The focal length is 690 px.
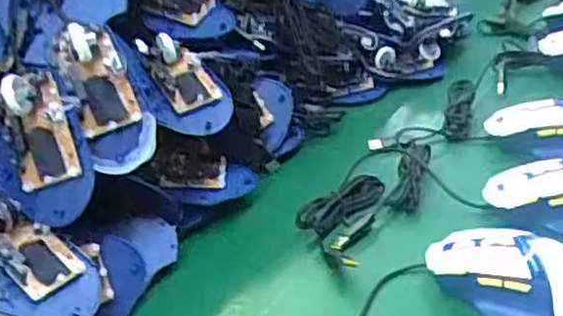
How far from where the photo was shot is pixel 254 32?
2.365ft

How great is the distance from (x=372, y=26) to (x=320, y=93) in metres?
0.119

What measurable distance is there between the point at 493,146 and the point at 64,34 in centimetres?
40.8

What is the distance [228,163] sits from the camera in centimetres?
64.6

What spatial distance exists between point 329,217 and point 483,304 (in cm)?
16.0

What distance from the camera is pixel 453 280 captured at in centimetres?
48.6

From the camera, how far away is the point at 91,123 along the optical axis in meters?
0.497

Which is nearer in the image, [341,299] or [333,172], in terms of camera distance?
[341,299]

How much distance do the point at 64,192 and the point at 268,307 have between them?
173 mm

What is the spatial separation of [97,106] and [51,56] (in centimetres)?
4.8

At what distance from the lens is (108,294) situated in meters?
0.510

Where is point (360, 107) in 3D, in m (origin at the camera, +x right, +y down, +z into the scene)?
(0.091, -0.058, 0.800)

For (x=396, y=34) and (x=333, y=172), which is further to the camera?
(x=396, y=34)

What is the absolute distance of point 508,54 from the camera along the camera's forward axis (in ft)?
2.719

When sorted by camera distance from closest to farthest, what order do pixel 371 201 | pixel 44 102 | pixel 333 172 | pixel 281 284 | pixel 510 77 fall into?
pixel 44 102 → pixel 281 284 → pixel 371 201 → pixel 333 172 → pixel 510 77

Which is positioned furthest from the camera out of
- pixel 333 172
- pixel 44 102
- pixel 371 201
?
pixel 333 172

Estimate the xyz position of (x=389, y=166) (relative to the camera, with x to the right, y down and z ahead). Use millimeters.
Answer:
(102, 8, 654)

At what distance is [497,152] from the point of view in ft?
2.181

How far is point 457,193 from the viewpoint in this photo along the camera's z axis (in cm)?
60.7

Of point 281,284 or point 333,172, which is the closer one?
point 281,284

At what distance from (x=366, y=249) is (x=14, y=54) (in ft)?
1.012

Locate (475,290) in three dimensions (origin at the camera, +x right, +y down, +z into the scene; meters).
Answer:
(0.136, 0.093, 0.481)

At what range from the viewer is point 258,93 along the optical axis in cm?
67.8
